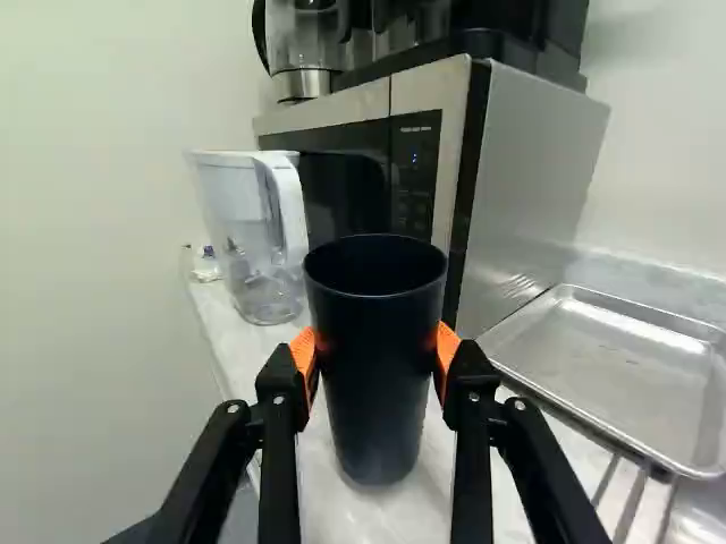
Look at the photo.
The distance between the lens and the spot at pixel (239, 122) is 64 centimeters.
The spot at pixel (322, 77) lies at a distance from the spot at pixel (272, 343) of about 46 centimeters.
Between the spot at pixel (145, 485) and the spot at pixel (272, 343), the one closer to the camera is the spot at pixel (272, 343).
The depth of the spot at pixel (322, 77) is 47 centimeters.
